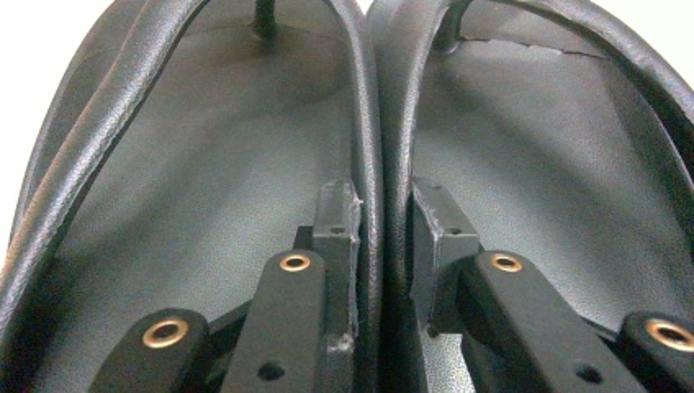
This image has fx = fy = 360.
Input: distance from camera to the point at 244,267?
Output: 11.4 cm
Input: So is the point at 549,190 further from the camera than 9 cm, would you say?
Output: yes
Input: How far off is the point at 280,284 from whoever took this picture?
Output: 6.5 cm
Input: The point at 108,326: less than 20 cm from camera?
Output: yes
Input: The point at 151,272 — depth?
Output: 11.5 cm
